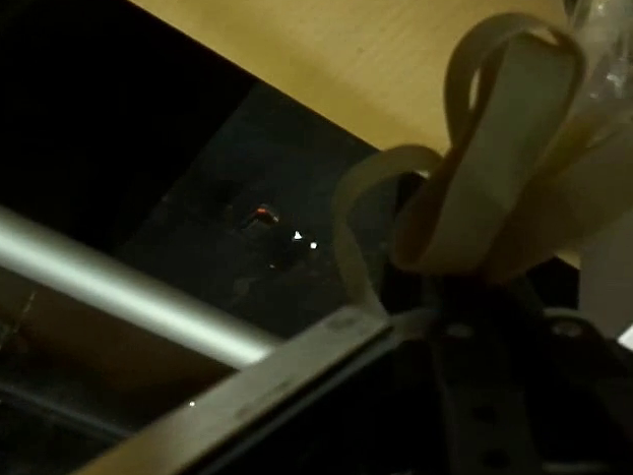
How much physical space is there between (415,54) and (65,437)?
491 mm

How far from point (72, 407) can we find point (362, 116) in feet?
1.265

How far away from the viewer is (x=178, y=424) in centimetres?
10.4

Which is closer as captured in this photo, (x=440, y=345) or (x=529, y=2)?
(x=440, y=345)

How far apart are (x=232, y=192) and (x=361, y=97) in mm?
1288

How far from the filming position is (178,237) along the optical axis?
1985 mm

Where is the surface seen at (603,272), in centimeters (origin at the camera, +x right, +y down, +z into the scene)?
(20.1, 2.4, 51.6)

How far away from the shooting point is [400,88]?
546 millimetres

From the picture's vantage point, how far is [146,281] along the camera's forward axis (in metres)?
0.532

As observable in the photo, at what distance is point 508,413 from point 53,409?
677 millimetres

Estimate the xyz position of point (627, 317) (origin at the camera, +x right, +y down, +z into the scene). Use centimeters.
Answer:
(19.6, 5.1, 46.3)

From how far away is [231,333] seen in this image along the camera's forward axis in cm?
55.5

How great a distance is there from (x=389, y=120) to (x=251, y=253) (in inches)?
57.59

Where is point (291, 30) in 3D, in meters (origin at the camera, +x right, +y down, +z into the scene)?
(-0.018, -0.146, 0.522)

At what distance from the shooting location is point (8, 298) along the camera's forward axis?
22.40 inches

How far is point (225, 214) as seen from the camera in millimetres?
1895

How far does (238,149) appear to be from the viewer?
1.695 metres

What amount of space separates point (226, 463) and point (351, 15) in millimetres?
445

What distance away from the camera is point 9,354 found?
66.3 centimetres
